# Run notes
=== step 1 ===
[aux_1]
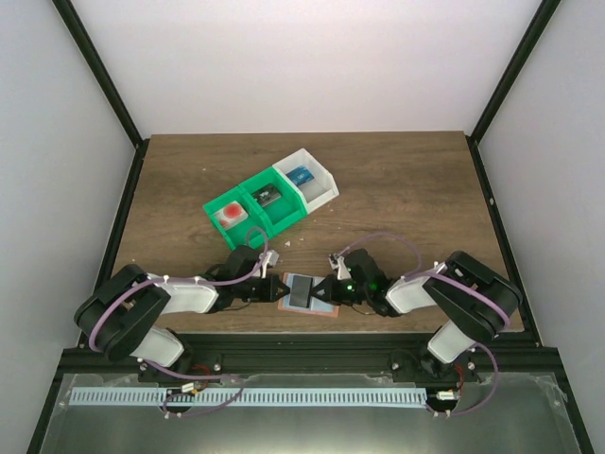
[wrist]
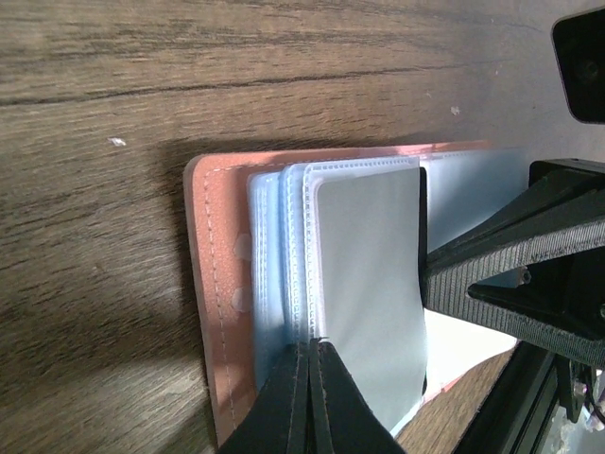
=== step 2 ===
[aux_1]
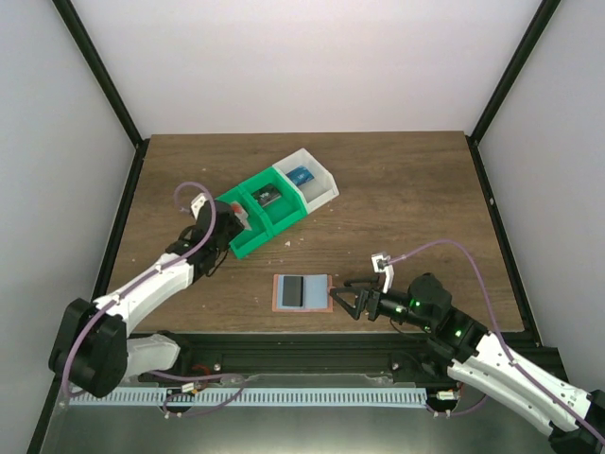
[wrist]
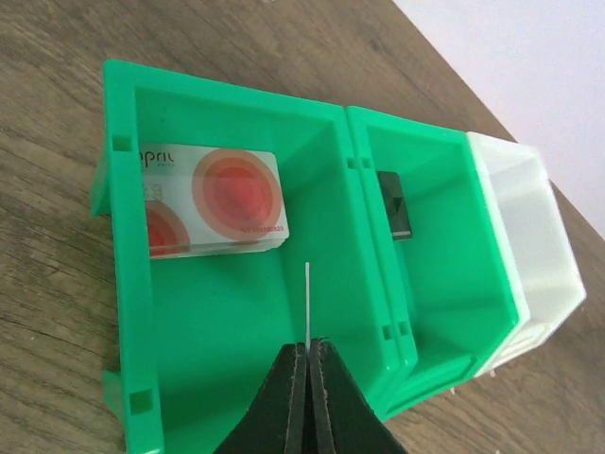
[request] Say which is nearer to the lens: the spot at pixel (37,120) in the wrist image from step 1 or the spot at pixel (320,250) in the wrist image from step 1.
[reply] The spot at pixel (37,120) in the wrist image from step 1
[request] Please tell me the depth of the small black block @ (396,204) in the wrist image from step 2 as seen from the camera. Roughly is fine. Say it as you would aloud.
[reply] Two hundred ninety-seven millimetres
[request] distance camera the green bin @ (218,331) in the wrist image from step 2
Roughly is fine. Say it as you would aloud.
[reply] Two hundred twelve millimetres
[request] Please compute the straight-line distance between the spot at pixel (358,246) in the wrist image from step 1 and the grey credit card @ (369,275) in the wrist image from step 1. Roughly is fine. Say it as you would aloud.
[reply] Ten millimetres
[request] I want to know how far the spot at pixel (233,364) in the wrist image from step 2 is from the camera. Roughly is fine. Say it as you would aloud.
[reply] Two hundred thirteen millimetres
